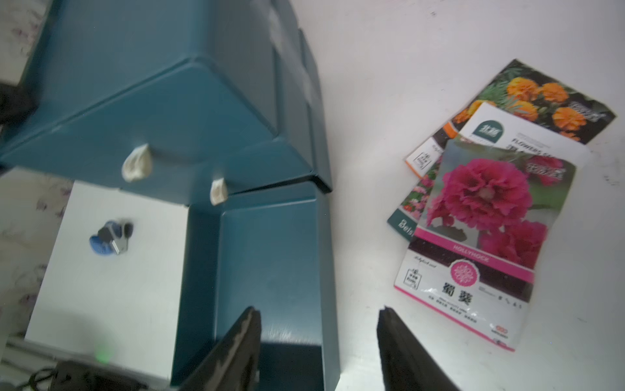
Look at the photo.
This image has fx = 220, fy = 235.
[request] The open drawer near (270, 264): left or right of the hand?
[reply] left
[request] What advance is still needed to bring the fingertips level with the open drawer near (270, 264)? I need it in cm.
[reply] 17 cm
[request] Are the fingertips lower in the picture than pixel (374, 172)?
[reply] yes
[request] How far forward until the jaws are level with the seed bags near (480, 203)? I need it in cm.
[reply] 14 cm
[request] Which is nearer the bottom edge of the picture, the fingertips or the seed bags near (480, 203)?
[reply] the fingertips
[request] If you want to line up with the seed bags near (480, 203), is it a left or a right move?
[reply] right
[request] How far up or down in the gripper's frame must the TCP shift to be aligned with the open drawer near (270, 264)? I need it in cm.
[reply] down by 13 cm
